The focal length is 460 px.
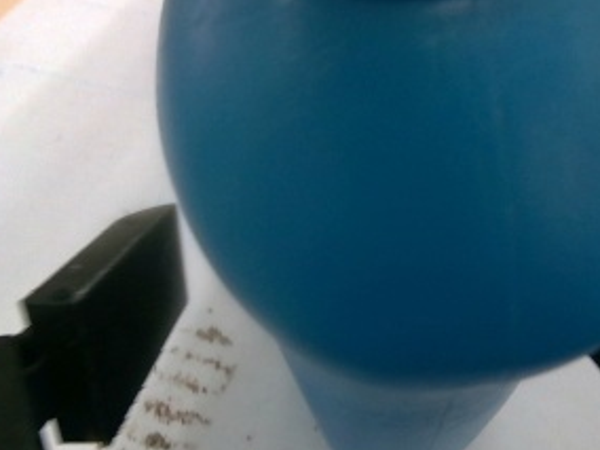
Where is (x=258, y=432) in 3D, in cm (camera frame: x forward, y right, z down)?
(18.0, -1.6, 8.0)

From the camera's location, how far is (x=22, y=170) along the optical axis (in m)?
0.26

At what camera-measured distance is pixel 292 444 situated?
6.94 inches

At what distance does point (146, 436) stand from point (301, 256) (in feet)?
0.48

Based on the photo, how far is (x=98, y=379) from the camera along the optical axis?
7.4 centimetres

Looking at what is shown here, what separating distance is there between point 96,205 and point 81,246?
2.4cm

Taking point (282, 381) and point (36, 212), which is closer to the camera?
point (282, 381)

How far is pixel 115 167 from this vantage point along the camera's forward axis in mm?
256

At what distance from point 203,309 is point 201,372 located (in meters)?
0.03

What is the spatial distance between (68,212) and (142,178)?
0.04 metres

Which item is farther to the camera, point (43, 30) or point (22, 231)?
point (43, 30)

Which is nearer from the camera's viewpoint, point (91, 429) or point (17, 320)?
point (91, 429)

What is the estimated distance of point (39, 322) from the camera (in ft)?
0.23

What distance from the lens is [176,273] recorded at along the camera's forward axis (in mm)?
108

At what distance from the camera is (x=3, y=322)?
215 mm

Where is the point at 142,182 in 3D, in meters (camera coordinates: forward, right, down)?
(0.249, -0.084, -0.023)

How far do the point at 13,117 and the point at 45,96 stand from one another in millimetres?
23

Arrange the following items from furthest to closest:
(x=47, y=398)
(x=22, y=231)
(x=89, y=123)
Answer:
(x=89, y=123), (x=22, y=231), (x=47, y=398)

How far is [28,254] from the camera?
0.23 m

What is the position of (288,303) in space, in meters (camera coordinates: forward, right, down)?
(0.077, -0.002, 0.013)

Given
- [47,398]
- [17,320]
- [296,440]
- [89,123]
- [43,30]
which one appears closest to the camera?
[47,398]

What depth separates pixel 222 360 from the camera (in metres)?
0.20
